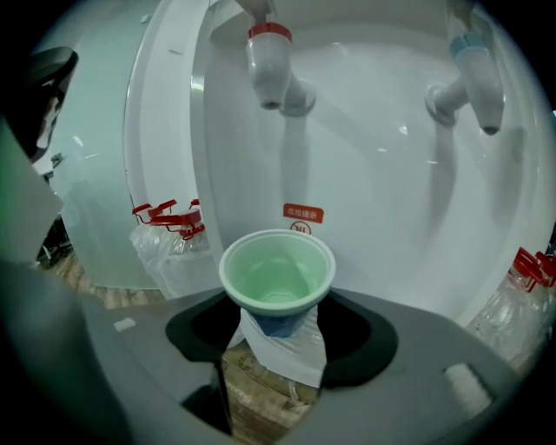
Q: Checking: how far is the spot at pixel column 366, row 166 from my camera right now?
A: 7.5 cm
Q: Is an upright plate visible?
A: no
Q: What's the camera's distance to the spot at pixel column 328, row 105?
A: 6.9 cm
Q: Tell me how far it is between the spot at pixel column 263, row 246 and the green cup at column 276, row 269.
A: 1.9 cm
